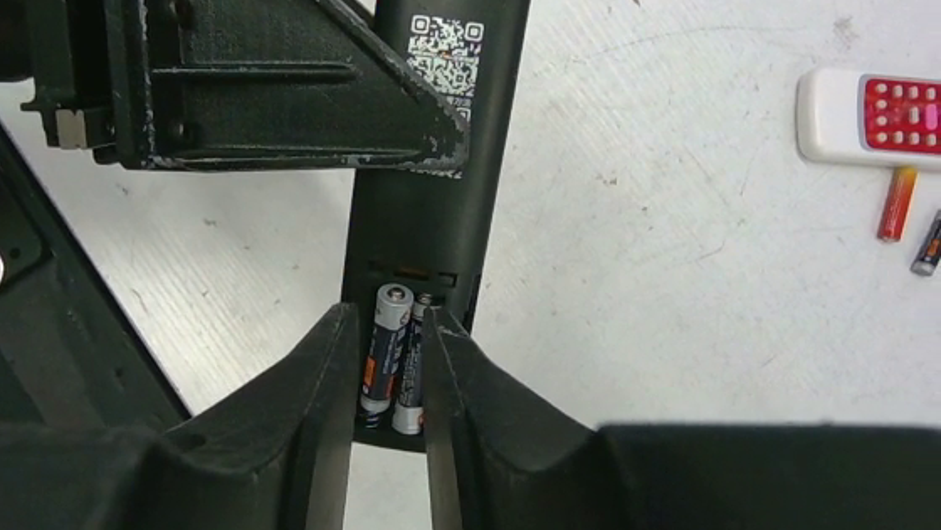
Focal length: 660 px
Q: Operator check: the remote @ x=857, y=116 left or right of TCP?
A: right
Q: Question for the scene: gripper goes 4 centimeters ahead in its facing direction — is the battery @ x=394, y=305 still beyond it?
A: no
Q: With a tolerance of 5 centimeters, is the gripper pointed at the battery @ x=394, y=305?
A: yes
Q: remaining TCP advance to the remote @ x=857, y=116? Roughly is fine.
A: 21 centimeters
